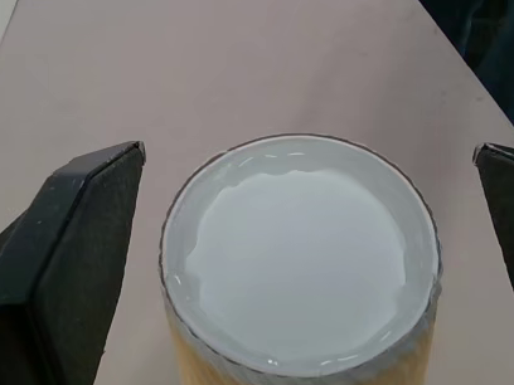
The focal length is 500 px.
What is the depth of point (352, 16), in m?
0.443
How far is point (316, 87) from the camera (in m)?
0.375
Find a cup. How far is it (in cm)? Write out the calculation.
Location: (299, 264)
Endpoints: (161, 280), (439, 280)
Size in pixels = 439 − 161 = 278 px
True size ≈ 4.2 cm
Depth = focal length × true size / size in pixels = 500 × 4.2 / 278 = 7.6 cm
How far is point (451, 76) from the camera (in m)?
0.373
